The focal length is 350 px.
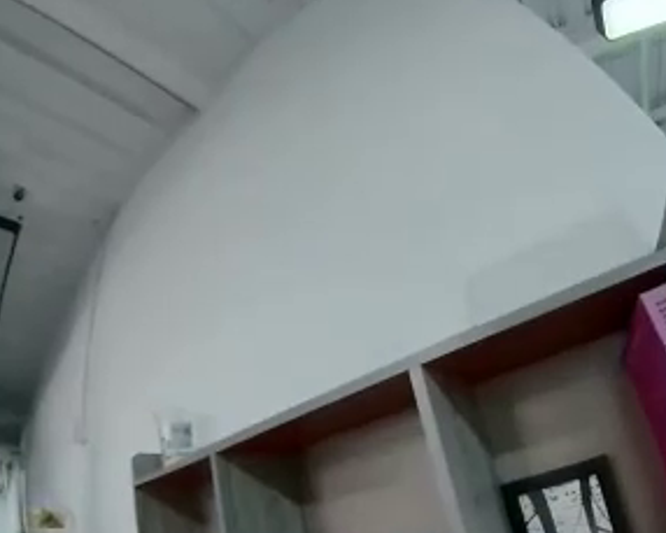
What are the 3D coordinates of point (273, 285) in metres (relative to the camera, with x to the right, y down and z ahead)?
(-0.110, 0.032, 0.672)

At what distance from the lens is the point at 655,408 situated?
18.7cm

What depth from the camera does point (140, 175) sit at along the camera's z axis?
6.509 feet

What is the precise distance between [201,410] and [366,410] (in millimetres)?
479

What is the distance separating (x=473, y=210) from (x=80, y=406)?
179.0cm

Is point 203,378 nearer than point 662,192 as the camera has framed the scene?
No

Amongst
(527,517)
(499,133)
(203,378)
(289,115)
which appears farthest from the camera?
(289,115)

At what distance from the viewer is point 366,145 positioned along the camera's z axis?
0.667m

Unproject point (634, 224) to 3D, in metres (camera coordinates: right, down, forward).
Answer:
(0.316, -0.067, 0.306)

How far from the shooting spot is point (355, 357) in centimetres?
47.9

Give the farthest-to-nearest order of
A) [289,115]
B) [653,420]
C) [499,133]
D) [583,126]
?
[289,115] > [499,133] > [583,126] > [653,420]

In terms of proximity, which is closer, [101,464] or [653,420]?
[653,420]

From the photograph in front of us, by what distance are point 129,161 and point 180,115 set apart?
0.398 metres

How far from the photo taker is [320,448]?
45.6 centimetres

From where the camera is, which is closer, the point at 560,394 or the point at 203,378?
the point at 560,394

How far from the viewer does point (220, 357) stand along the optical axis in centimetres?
71.0

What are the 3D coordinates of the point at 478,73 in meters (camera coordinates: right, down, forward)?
(0.229, -0.344, 0.572)

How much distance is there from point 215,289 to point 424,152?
0.539 m

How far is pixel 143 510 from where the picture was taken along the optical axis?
0.523m

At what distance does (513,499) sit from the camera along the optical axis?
0.876 feet

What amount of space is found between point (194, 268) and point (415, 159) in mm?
644

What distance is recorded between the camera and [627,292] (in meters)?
0.205

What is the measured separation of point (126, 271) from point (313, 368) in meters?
1.242
